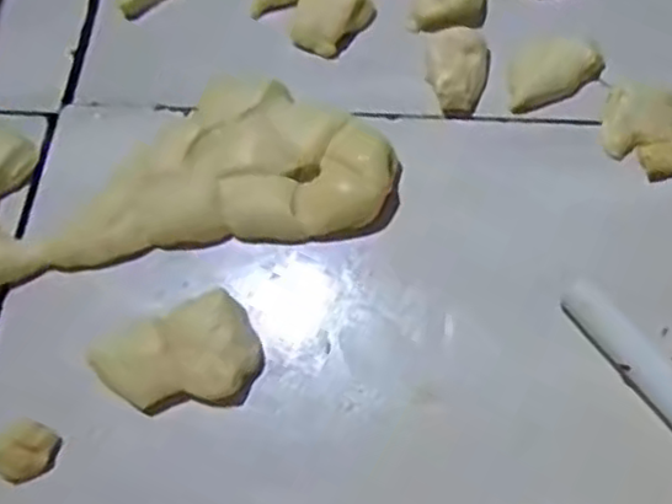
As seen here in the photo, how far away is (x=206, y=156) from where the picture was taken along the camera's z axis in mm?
514

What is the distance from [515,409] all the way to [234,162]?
237 mm

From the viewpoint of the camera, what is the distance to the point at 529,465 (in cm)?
41.6

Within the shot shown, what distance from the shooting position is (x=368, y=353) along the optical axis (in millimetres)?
459

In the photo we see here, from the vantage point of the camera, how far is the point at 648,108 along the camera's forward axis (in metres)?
0.49

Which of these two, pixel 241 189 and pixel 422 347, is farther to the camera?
pixel 241 189

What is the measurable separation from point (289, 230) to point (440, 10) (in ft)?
0.62

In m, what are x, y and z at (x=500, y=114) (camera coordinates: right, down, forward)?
(0.116, -0.094, 0.513)

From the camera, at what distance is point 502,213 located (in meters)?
0.47

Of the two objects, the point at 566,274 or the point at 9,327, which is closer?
the point at 566,274

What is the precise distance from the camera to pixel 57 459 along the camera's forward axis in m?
0.46

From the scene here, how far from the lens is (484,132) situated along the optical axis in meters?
0.49

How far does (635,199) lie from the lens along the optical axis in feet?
1.52

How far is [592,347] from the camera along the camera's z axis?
426 millimetres

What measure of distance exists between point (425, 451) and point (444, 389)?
3.7cm

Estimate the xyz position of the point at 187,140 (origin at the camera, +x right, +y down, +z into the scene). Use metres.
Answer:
(-0.089, -0.071, 0.522)

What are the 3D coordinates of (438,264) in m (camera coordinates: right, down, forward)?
(0.067, 0.008, 0.470)

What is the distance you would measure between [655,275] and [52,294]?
1.208ft

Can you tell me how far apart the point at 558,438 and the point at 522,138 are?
196 millimetres

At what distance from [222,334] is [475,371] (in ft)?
0.48
